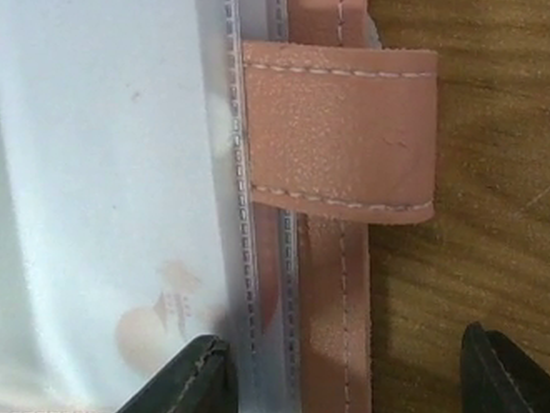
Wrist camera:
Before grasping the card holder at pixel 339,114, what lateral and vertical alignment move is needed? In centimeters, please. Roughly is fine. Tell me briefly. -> 0 cm left and 4 cm up in the tool frame.
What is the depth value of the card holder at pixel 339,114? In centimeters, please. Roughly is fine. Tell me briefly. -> About 8 cm from the camera.
